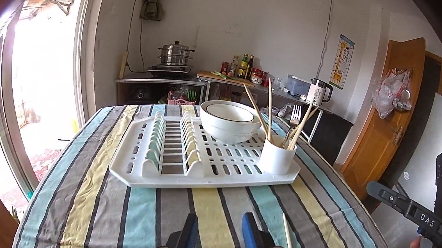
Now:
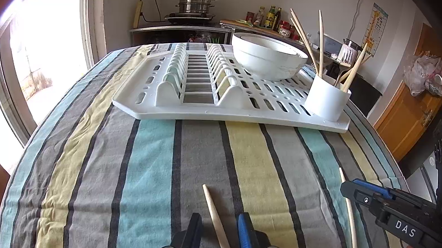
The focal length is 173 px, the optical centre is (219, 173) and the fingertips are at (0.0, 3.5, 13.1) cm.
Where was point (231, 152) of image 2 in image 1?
[194, 211]
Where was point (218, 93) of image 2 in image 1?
[187, 164]
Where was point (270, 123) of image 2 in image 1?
[226, 186]
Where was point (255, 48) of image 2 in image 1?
[216, 121]
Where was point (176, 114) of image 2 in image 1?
[157, 184]
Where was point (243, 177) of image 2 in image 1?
[202, 228]
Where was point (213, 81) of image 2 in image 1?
[184, 151]
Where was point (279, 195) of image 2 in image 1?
[227, 238]
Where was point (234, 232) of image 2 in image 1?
out of view
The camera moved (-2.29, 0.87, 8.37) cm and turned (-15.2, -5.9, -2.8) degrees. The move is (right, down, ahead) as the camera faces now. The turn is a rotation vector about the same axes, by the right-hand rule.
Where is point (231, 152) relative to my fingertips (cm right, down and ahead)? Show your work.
Same point in image 1: (194, 211)
Lens distortion: small
Without the rotation = (194, 211) rotated by (15.2, 5.9, 2.8) degrees = (212, 164)
Shift in x = 212 - 231 = -19 px
Pixels from centre = 212 - 219 = -7 px
Depth = (focal length × move right - pixels from centre × move ahead) / shift = (173 × (-2.29) - (-7) × 8.37) / (-19) = (-396.17 - (-58.59)) / (-19) = -337.58 / (-19) = 17.8 cm
Right of the camera = (x - centre x) × depth / focal length = (231 - 219) × 17.8 / 173 = 1.2 cm
Down from the camera = (y - centre y) × depth / focal length = (152 - 173) × 17.8 / 173 = -2.2 cm
Offset = (right, down, depth) - fingertips = (1.2, -2.2, 17.8) - (0.0, 3.5, 13.1) = (1.2, -5.7, 4.7) cm
Is that point where the fingertips would close? no
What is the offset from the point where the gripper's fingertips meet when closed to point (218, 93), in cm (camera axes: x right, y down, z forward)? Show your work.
Same point in image 1: (187, 164)
Lens distortion: too large to triangulate
Depth by eye ≈ 22.1 cm
Right of the camera ≈ 0.0 cm
Down from the camera ≈ -11.1 cm
Offset = (right, down, depth) - fingertips = (0.0, -11.1, 22.1) - (0.0, 3.5, 13.1) = (0.0, -14.6, 9.0) cm
Is that point where the fingertips would close? no
